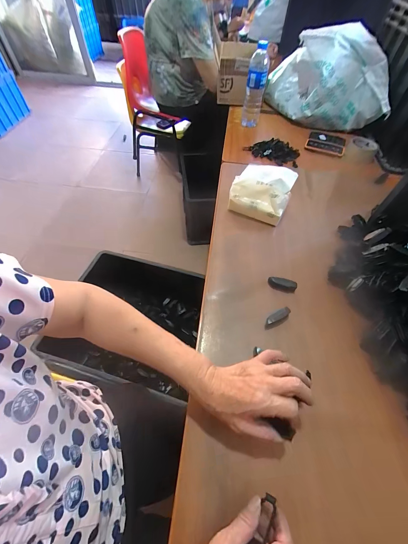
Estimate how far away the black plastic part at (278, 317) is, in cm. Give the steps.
Edges: (266, 323), (290, 310)
Actual size ≈ 5.1 cm
Size in the image = √((290 − 266)² + (323 − 310)²) = 27 px
Focal length ≈ 230 px
Distance from the camera = focal length × actual size ÷ size in the image = 230 × 5.1 ÷ 27 = 43.4 cm
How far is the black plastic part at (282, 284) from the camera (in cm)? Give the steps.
Edges: (267, 280), (297, 288)
Actual size ≈ 6.2 cm
Size in the image = √((297 − 267)² + (288 − 280)²) = 31 px
Distance from the camera = focal length × actual size ÷ size in the image = 230 × 6.2 ÷ 31 = 46.0 cm
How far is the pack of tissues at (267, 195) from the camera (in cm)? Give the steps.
Edges: (270, 165), (250, 218)
Actual size ≈ 14.4 cm
Size in the image = √((270 − 250)² + (218 − 165)²) = 57 px
Distance from the camera = focal length × actual size ÷ size in the image = 230 × 14.4 ÷ 57 = 58.1 cm
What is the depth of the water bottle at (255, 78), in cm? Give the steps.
Edges: (263, 40), (250, 127)
Actual size ≈ 31.8 cm
Size in the image = √((263 − 250)² + (127 − 40)²) = 88 px
Distance from the camera = focal length × actual size ÷ size in the image = 230 × 31.8 ÷ 88 = 83.1 cm
